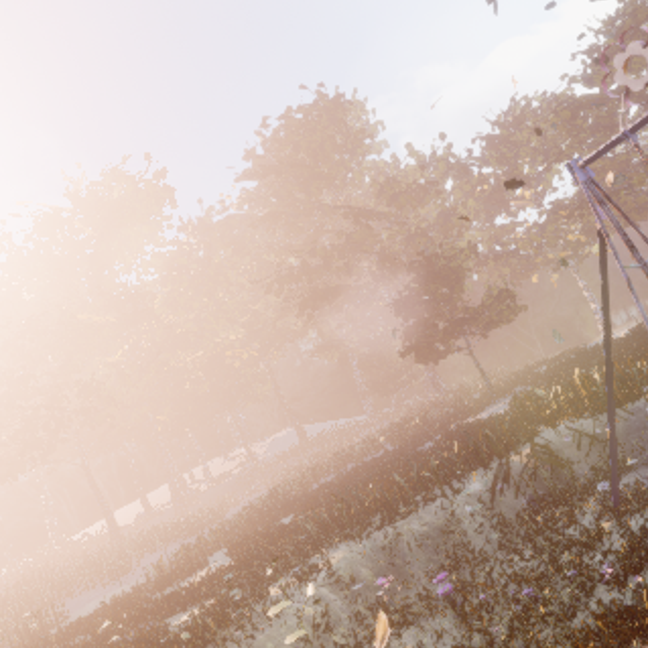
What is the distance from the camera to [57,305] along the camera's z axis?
171 feet

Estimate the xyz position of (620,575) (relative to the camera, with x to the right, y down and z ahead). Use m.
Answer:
(4.51, 3.89, 11.21)

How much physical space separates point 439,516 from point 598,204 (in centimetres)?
879

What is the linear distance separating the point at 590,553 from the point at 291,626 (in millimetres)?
5749

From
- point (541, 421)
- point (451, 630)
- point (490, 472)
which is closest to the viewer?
point (451, 630)

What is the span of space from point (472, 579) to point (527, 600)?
6.61ft

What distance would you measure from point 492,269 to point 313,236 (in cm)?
1723

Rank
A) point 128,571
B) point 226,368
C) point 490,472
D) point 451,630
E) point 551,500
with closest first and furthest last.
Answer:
point 451,630, point 551,500, point 490,472, point 128,571, point 226,368

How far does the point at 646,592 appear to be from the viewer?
9594 mm

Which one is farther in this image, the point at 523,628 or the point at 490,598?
the point at 490,598

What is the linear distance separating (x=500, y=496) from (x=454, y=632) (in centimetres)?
607

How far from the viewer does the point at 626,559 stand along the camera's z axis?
37.3 ft

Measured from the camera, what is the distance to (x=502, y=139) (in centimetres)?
5683

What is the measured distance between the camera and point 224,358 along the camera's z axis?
75.1 metres

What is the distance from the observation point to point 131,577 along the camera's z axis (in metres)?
40.0

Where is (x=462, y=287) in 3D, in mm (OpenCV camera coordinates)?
(7197, -2134, 36662)

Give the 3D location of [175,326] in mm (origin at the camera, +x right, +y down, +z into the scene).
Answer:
(-14890, 73, 62402)

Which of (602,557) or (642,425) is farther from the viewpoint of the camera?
(642,425)

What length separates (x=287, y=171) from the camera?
5194cm

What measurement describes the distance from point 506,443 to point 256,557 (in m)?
8.58

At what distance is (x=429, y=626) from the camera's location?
12.1 m

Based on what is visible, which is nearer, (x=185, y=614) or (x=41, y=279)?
(x=185, y=614)

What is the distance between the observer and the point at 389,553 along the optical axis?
1699 centimetres
